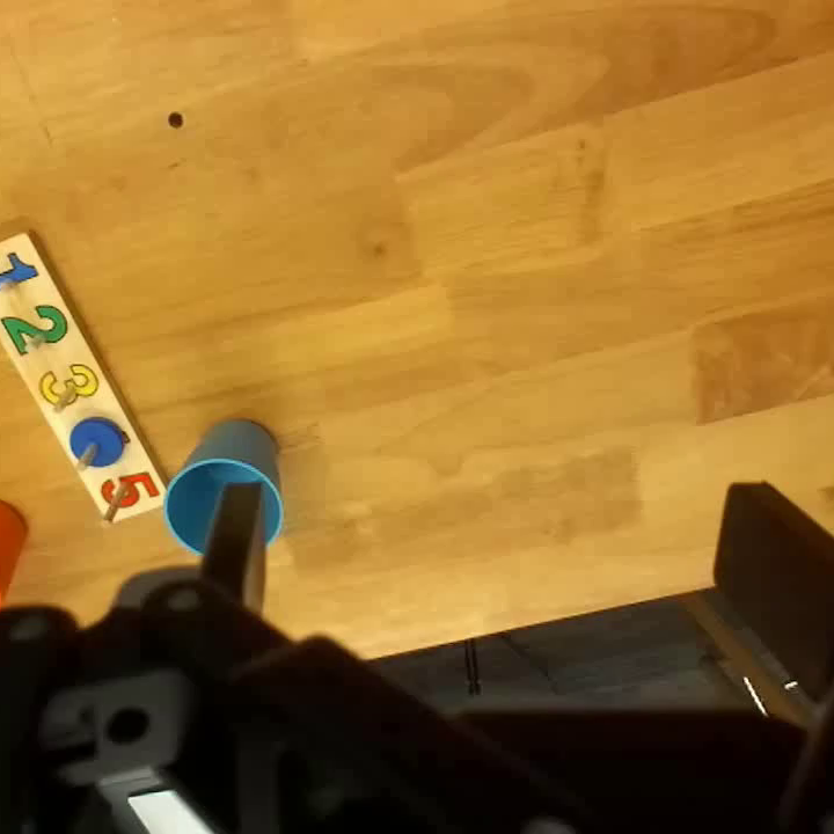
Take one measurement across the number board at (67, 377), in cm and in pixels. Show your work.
Actual size ~ 5.6 cm
Edges: (33, 398), (98, 360)
Size in pixels = sqrt((98 - 33)**2 + (398 - 360)**2) = 75 px
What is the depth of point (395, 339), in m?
0.591
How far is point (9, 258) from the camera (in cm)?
55.9
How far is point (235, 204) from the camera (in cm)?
55.3
